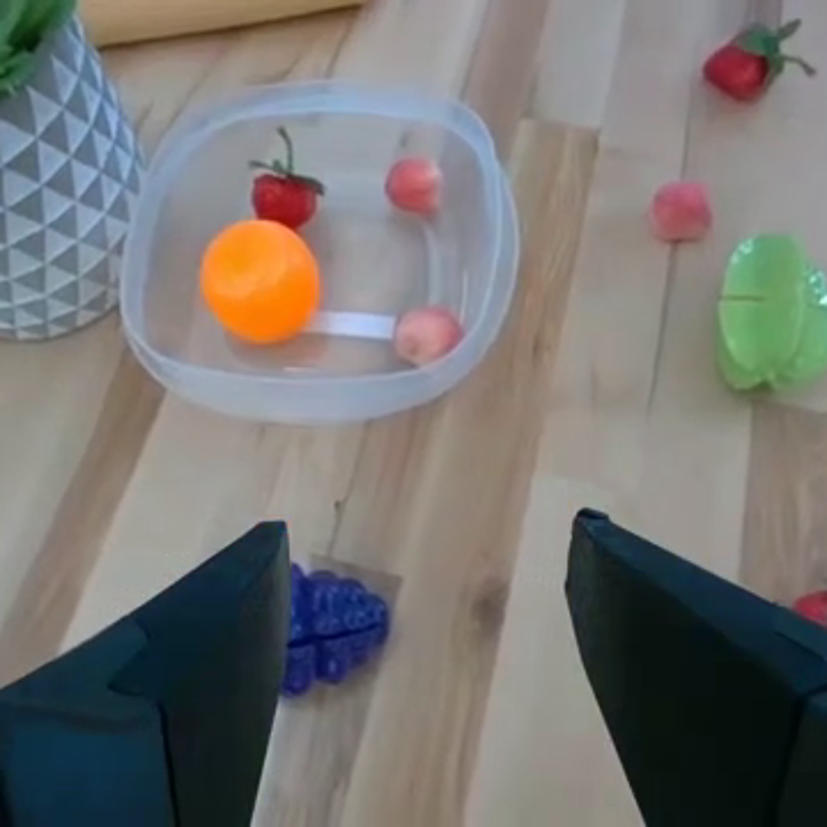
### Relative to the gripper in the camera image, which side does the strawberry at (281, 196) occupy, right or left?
left

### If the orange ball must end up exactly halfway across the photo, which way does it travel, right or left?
right

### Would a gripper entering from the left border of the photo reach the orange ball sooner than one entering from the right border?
yes

